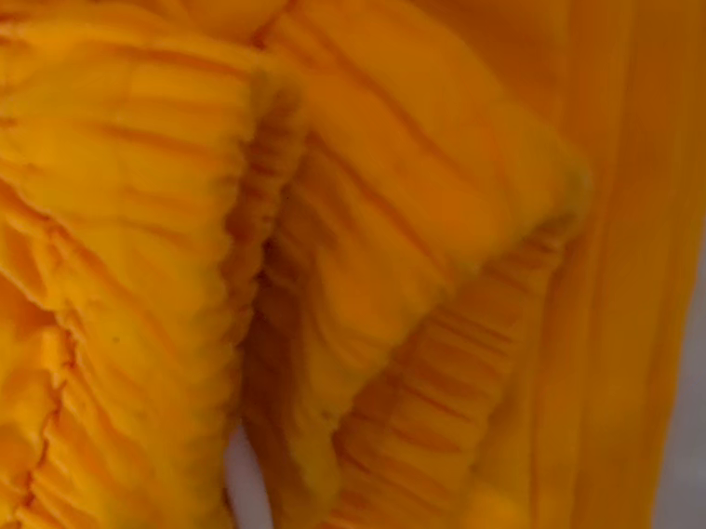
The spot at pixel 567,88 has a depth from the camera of 9cm.
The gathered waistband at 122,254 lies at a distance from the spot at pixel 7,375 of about 3cm.
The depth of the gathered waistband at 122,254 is 7cm.
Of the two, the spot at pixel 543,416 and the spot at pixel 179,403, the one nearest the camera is the spot at pixel 179,403.
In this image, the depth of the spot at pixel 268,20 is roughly 8cm.
